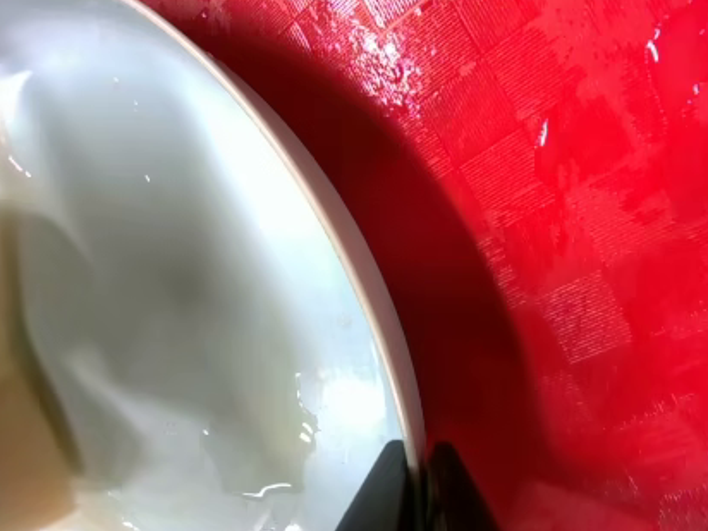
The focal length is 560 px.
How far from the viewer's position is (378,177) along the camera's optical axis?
9.7 centimetres

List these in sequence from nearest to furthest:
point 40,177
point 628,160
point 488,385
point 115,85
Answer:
point 628,160 → point 488,385 → point 115,85 → point 40,177

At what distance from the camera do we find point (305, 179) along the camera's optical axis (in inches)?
3.74

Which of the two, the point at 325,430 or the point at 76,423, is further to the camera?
the point at 76,423

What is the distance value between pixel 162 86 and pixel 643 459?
11.0 centimetres

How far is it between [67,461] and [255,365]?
0.077 metres

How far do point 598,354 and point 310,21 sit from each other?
0.073 meters

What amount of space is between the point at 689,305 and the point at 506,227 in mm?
29

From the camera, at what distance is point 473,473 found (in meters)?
0.101

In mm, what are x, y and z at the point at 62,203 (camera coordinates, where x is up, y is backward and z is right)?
(15, -138, -67)

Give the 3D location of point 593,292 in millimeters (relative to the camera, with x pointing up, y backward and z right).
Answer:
(-4, -82, 37)

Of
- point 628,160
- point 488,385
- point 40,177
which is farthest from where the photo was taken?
point 40,177

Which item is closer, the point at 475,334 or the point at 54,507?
the point at 475,334

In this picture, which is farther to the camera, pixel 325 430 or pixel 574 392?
pixel 325 430

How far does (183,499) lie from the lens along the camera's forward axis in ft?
0.466

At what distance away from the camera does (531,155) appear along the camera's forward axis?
0.269 feet

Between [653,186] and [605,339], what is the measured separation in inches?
0.96

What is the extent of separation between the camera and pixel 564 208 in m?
0.081

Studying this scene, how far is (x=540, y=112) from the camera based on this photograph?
8.0 centimetres

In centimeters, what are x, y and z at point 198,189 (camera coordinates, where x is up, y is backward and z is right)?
(1.5, -11.5, -3.0)

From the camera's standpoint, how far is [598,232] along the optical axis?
0.261 ft

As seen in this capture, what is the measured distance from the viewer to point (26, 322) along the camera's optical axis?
0.155 meters
